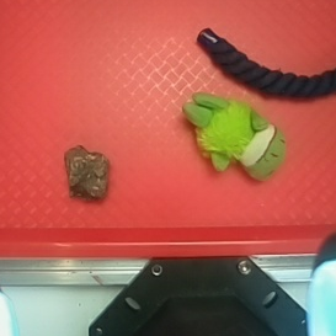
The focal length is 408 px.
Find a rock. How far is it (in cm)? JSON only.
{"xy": [86, 170], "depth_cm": 26.9}
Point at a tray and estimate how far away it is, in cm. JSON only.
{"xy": [14, 31], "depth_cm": 29.6}
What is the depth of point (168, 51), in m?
0.297
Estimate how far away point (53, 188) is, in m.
0.287
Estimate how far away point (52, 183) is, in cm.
28.8
